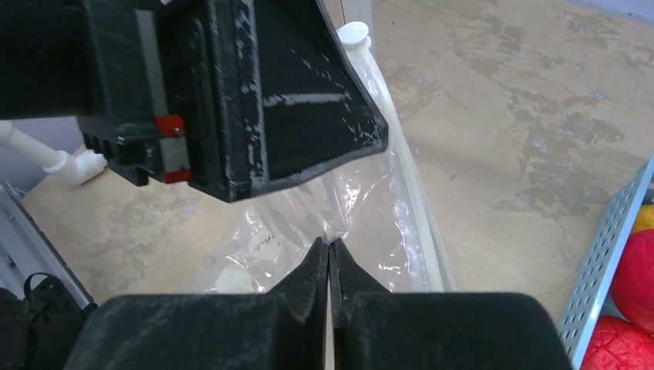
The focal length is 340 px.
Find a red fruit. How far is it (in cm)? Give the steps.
Pixel: (632, 285)
Opposite edges: (632, 234), (632, 323)
Span in the image = 323 - 234 = 89 px
True span ~ 6.5 cm
Depth = focal length * true span / span in the image = 340 * 6.5 / 89 = 24.8 cm
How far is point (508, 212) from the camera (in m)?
0.358
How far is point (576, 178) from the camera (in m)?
0.362
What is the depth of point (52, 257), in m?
0.426
